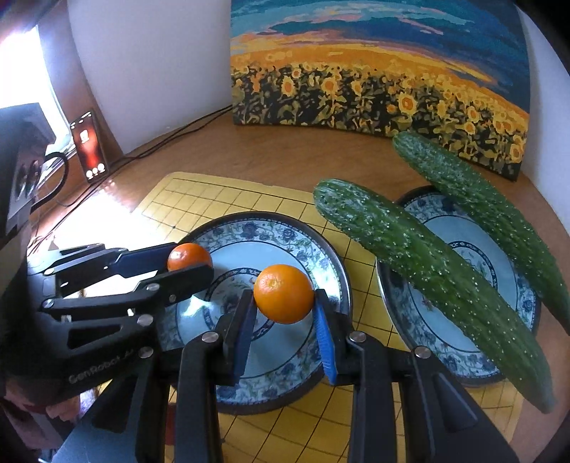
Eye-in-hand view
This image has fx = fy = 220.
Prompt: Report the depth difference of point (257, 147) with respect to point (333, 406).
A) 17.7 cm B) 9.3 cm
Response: A

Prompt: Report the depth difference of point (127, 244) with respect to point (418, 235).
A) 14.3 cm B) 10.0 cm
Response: B

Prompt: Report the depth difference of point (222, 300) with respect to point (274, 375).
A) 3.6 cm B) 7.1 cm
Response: A

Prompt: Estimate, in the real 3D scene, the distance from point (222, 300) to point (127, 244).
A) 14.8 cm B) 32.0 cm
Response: A

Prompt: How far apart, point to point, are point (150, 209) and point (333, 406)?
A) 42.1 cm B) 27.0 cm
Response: B

